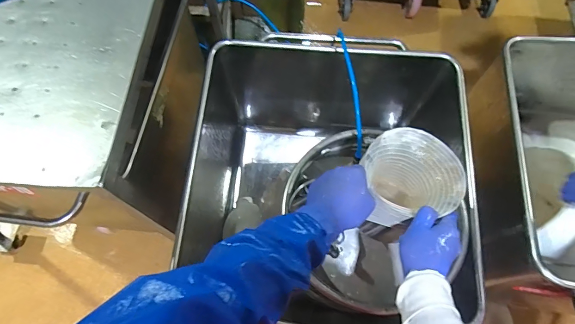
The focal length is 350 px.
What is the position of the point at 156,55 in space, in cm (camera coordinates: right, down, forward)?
(-34.1, -27.6, 90.6)

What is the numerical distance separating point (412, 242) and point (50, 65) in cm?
69.9

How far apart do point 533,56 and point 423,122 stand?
42.8 cm

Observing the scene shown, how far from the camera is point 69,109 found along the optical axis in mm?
610

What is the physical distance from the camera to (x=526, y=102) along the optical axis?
119.3 centimetres

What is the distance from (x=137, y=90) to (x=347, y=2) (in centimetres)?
139.2

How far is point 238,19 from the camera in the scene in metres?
1.562

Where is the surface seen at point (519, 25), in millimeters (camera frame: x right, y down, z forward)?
(1201, -706, 1802)

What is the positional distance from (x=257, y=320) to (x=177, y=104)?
0.944m

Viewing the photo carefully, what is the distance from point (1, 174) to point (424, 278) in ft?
2.171

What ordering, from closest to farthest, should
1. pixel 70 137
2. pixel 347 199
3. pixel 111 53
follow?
pixel 347 199, pixel 70 137, pixel 111 53

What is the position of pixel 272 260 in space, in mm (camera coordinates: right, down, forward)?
(-16, 111, 392)

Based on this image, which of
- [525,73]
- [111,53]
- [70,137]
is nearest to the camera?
[70,137]

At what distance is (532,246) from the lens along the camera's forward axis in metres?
0.722

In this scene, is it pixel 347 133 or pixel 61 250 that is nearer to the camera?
pixel 347 133

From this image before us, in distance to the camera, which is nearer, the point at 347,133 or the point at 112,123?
the point at 112,123

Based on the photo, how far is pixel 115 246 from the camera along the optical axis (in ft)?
4.470

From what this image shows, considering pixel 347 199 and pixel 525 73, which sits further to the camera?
pixel 525 73

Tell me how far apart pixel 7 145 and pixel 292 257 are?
521 mm

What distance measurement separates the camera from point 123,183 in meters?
0.629

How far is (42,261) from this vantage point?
53.31 inches

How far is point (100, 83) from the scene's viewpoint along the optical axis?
0.642m

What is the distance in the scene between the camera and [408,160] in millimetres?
592
